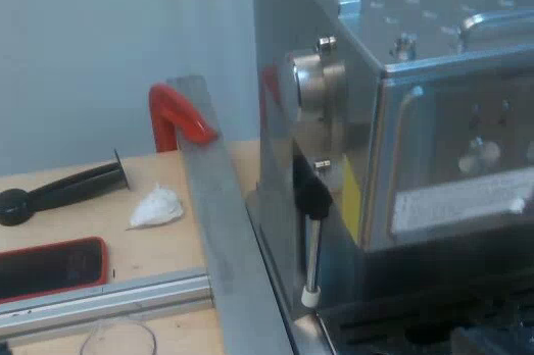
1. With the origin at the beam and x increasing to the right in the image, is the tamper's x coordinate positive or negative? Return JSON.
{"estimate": "negative"}
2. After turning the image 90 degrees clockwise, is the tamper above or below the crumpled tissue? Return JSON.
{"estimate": "above"}
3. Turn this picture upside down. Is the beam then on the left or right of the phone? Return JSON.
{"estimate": "left"}
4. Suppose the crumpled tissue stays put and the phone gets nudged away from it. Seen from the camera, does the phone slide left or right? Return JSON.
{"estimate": "left"}
